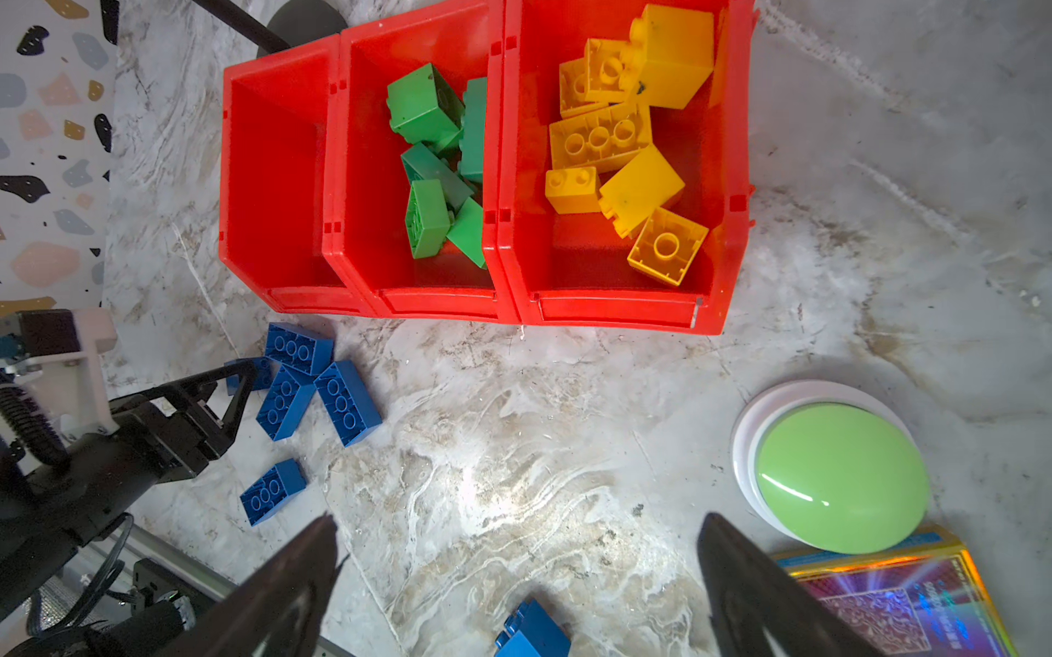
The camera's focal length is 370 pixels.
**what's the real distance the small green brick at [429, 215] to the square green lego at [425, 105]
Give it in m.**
about 0.076 m

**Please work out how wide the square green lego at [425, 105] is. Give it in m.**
about 0.053 m

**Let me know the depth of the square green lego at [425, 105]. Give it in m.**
about 0.255 m

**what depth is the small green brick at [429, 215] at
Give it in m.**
about 0.243 m

